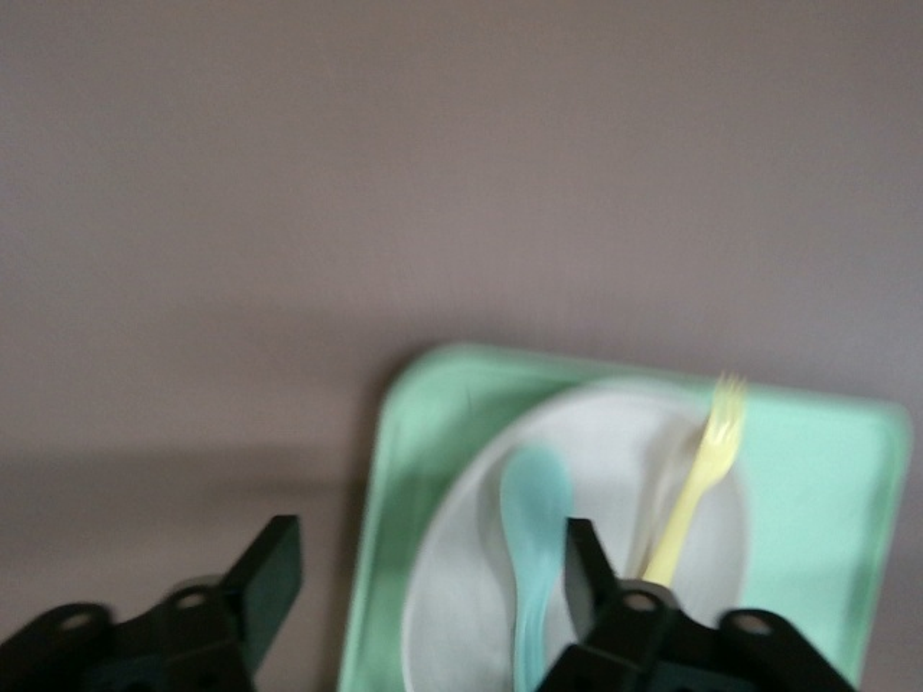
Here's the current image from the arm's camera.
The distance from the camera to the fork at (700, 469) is 23 centimetres.
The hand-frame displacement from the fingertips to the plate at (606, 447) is 7 centimetres to the right, 2 centimetres up and 6 centimetres forward.
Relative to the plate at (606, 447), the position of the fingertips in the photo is lower.
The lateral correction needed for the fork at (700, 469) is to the right.
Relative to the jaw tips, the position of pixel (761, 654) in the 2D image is lower.
